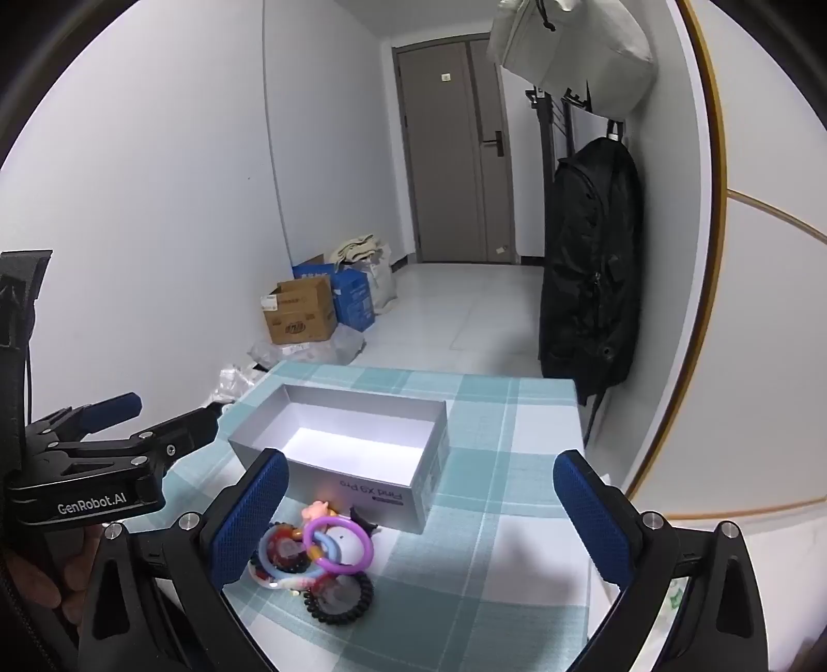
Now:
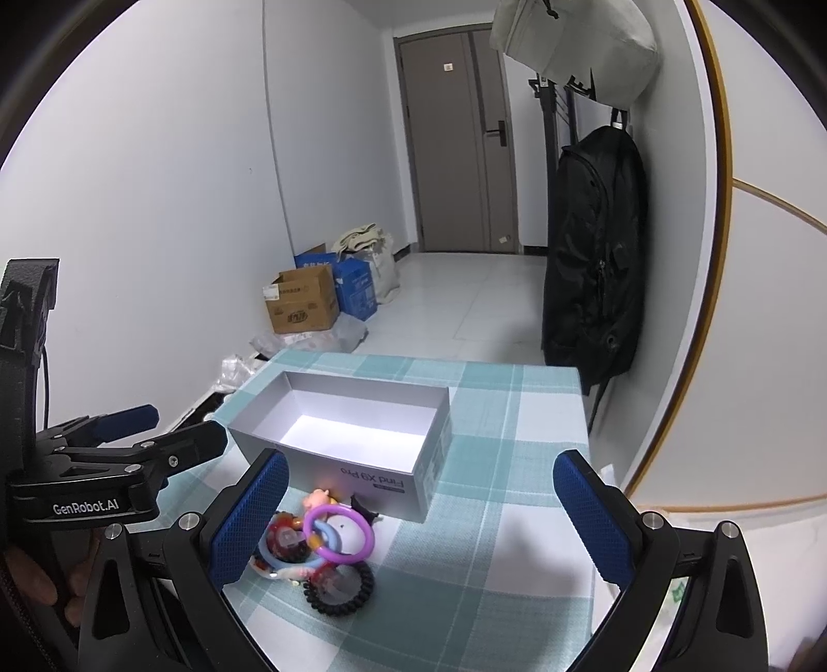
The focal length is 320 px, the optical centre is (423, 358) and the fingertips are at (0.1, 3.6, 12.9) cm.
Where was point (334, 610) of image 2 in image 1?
[334, 619]
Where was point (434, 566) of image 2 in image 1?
[433, 576]
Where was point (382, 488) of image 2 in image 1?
[381, 501]
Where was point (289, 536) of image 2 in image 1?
[289, 547]
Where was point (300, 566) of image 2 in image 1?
[300, 576]
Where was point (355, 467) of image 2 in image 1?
[354, 480]
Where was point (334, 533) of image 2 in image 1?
[333, 544]
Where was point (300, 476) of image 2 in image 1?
[299, 488]
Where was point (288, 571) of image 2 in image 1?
[288, 581]
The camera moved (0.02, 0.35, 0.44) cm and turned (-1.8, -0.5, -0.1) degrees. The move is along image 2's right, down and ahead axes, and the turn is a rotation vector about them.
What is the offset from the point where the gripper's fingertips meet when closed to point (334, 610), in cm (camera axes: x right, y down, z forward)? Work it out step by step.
In image 1: (334, 619)
Lens distortion: too large to triangulate
Estimated depth ~ 15.3 cm
Right of the camera ~ -5.8 cm
Down from the camera ~ 16.3 cm
Offset = (right, down, depth) - fingertips = (-5.8, 16.3, 15.3) - (0.1, 3.6, 12.9) = (-5.9, 12.7, 2.4) cm
Would closing now pinch that exact spot? no
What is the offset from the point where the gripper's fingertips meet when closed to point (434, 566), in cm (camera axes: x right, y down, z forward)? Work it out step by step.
In image 1: (433, 576)
Lens distortion: too large to triangulate
Estimated depth ~ 18.7 cm
Right of the camera ~ 0.8 cm
Down from the camera ~ 14.3 cm
Offset = (right, down, depth) - fingertips = (0.8, 14.3, 18.7) - (0.1, 3.6, 12.9) = (0.7, 10.7, 5.8) cm
Would closing now pinch that exact spot? no
